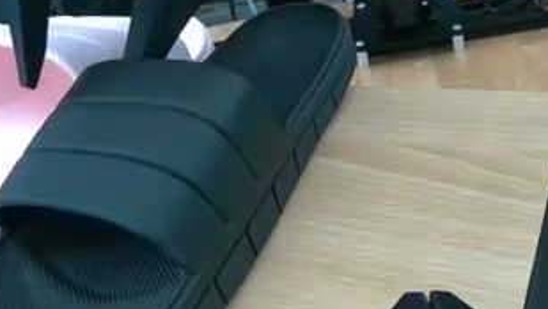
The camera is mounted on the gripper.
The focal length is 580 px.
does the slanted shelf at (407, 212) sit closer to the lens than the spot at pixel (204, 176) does No.
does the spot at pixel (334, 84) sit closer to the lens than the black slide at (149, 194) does No.
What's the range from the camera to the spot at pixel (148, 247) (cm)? Roughly 19.8 cm.
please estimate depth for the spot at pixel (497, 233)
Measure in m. Roughly 0.199 m.
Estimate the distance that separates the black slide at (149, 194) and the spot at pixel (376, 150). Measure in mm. Roughly 118 mm.
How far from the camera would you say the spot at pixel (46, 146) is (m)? Roughly 0.219 m.
